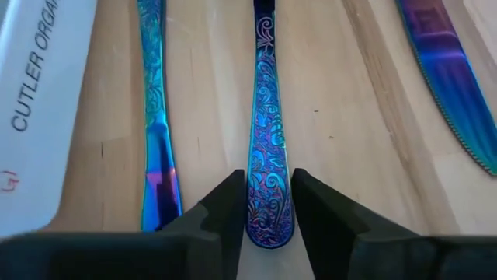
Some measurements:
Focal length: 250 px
The fingertips will meet the engraved handle near [267, 155] after a gripper-frame move of 0.2 centimeters to the left, 1.4 centimeters up and 0.4 centimeters back.
